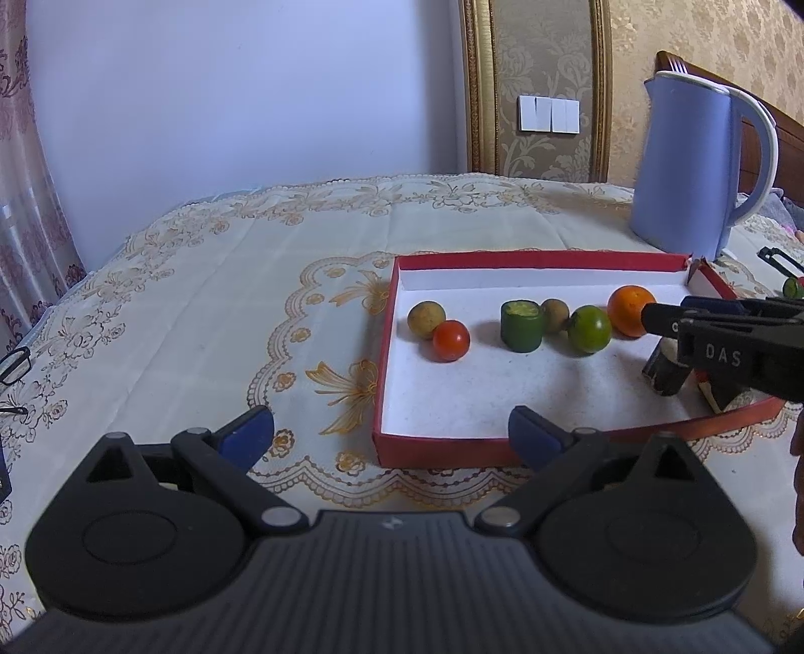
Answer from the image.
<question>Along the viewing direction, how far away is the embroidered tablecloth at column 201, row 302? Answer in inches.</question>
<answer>It's roughly 13.9 in from the lens.</answer>
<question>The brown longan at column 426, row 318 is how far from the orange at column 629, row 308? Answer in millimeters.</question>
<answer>I'd say 159 mm.</answer>
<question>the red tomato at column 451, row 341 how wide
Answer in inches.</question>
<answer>I'd put it at 1.0 in.</answer>
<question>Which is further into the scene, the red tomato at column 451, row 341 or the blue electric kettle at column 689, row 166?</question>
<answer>The blue electric kettle is farther.</answer>
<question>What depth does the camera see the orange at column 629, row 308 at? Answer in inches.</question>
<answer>Roughly 9.7 in.</answer>
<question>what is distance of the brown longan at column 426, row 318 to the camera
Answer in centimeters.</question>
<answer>It's 26.4 cm away.</answer>
